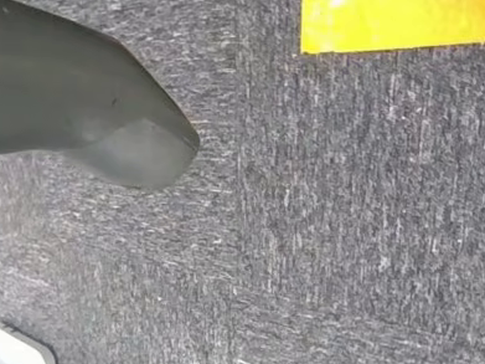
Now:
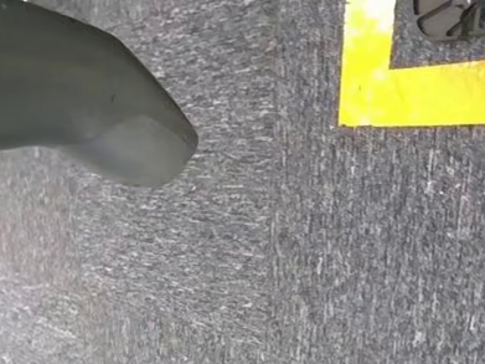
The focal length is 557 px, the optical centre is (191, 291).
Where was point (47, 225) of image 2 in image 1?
[11, 172]
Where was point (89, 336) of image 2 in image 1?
[62, 282]
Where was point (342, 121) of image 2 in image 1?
[305, 48]
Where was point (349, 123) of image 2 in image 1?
[311, 50]
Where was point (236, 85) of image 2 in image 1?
[195, 14]
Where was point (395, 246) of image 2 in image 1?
[359, 174]
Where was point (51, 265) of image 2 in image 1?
[18, 213]
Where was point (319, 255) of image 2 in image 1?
[286, 187]
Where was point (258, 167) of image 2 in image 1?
[222, 100]
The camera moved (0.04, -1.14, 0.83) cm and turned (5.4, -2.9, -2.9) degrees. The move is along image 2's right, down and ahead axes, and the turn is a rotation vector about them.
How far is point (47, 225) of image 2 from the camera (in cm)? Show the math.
Match in image 1: (11, 172)
Lens distortion: small
Without the rotation = (11, 172) rotated by (-5.4, 2.9, 2.9) degrees = (49, 219)
Parallax in y = 219 - 225 = -6 px, too small to triangulate
Estimated depth ≈ 108.2 cm
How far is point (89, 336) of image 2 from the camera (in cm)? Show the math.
Match in image 1: (62, 282)
Lens distortion: small
Without the rotation = (62, 282) rotated by (-5.4, 2.9, 2.9) degrees = (90, 329)
Parallax in y = 329 - 336 = -7 px, too small to triangulate
Estimated depth ≈ 101.6 cm
